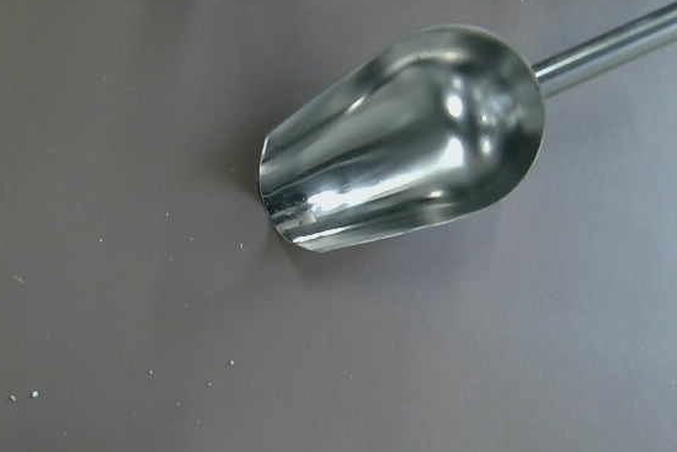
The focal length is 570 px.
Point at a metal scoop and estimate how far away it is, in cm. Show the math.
Location: (428, 132)
Edges: (430, 29), (513, 187)
Size in pixels = √((513 - 430)² + (187 - 29)²) = 178 px
Actual size ≈ 9.2 cm
Depth = focal length · actual size / size in pixels = 570 · 9.2 / 178 = 29.5 cm
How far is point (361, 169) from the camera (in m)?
0.305
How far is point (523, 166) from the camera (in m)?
0.293
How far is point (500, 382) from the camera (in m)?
0.320
